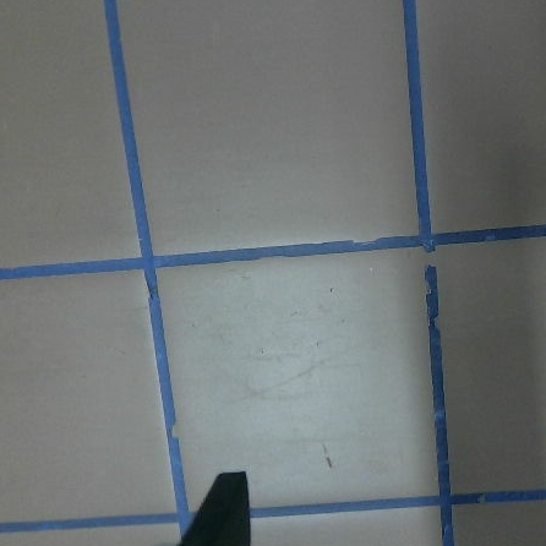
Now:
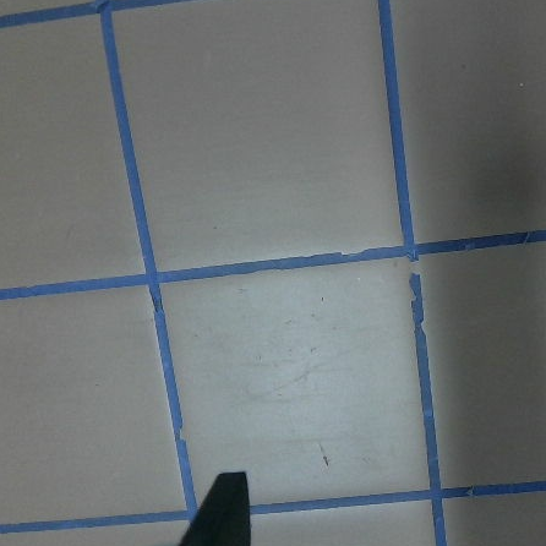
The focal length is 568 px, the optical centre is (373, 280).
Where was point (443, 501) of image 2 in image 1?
[453, 507]
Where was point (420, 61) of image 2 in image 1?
[444, 39]
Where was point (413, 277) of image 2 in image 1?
[428, 269]
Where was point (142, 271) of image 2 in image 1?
[138, 254]
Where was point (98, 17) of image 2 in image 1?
out of view
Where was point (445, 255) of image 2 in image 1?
[463, 246]
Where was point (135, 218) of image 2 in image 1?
[132, 197]
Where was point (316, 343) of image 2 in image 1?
[323, 337]
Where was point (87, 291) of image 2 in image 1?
[77, 275]
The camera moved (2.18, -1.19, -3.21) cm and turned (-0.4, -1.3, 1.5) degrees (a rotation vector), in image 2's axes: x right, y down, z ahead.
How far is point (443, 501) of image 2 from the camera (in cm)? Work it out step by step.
Match in image 1: (453, 507)
Lens distortion: small
Corrected for the turn = (453, 507) rotated by (0.4, 1.3, -1.5) degrees = (472, 501)
Shift in x = 472 - 443 = 29 px
Pixels from centre = 472 - 373 = 99 px
Depth = (focal length * move right - pixels from centre * move ahead) / shift = (568 * 2.18 - 99 * (-3.21)) / 29 = (1238.24 - (-317.79)) / 29 = 1556.03 / 29 = 53.7 cm
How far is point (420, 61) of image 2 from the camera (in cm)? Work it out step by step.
Match in image 1: (444, 39)
Lens distortion: small
Corrected for the turn = (444, 39) rotated by (0.4, 1.3, -1.5) degrees = (451, 32)
Shift in x = 451 - 420 = 31 px
Pixels from centre = 451 - 373 = 78 px
Depth = (focal length * move right - pixels from centre * move ahead) / shift = (568 * 2.18 - 78 * (-3.21)) / 31 = (1238.24 - (-250.38)) / 31 = 1488.62 / 31 = 48.0 cm
